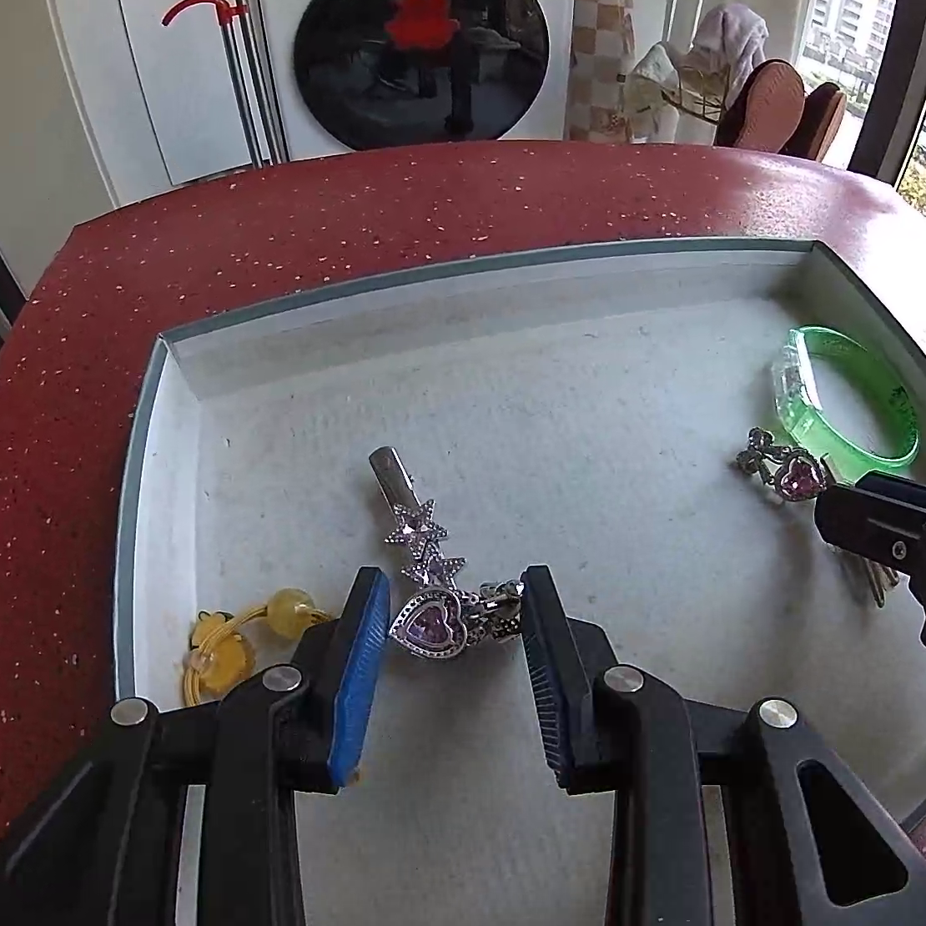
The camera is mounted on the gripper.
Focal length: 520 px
The vertical direction in the picture that takes the heart pendant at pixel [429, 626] to the washing machine at pixel [415, 8] is up.
In distance from the camera, the heart pendant compared with the washing machine at pixel [415, 8] is closer.
